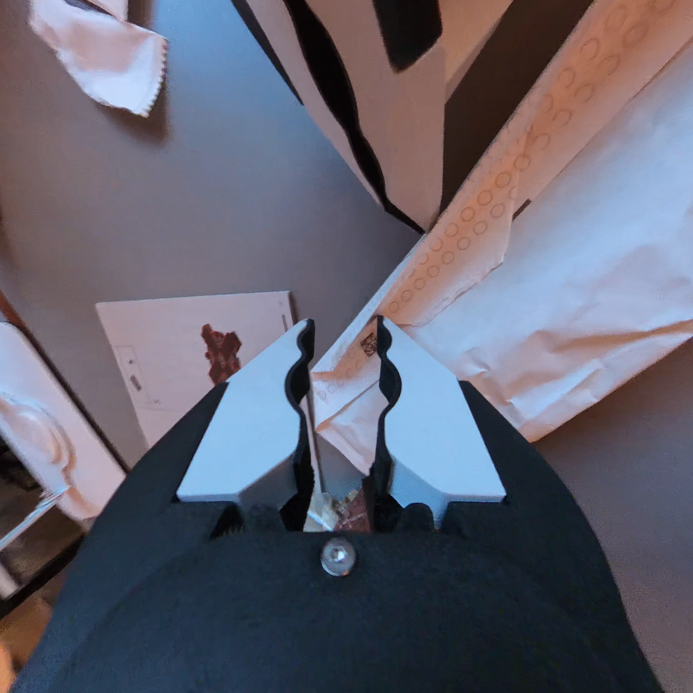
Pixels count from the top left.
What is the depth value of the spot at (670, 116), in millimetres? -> 98 mm
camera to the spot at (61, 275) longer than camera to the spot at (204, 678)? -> Yes
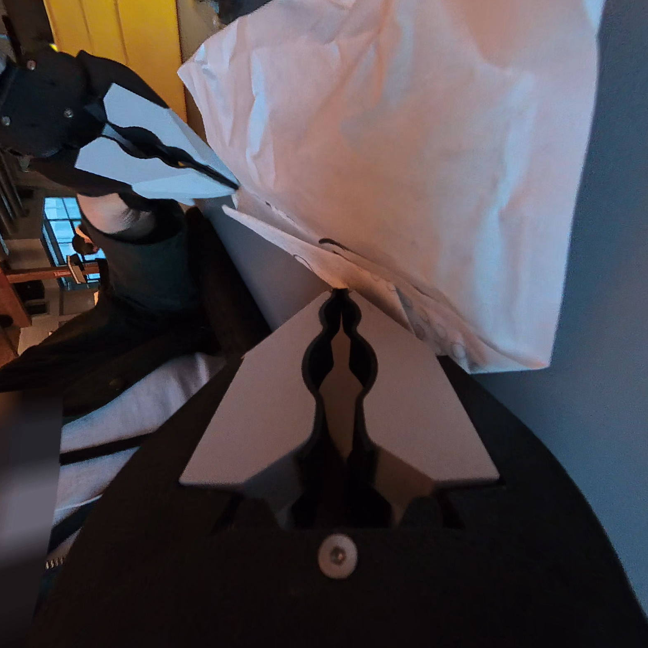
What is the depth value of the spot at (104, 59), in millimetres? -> 230 mm
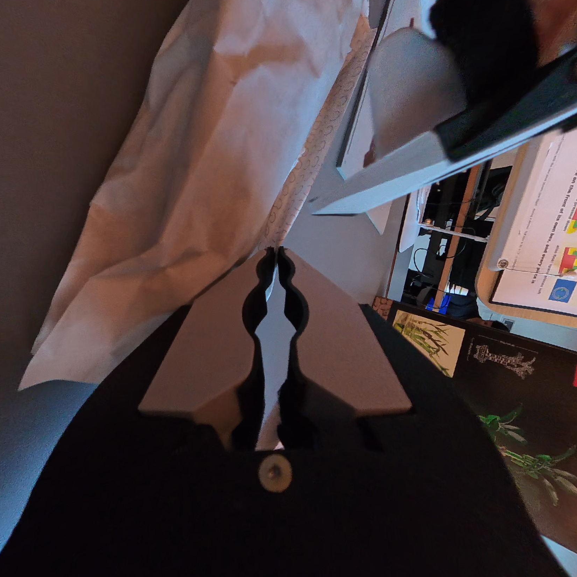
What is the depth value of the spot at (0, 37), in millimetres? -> 58 mm
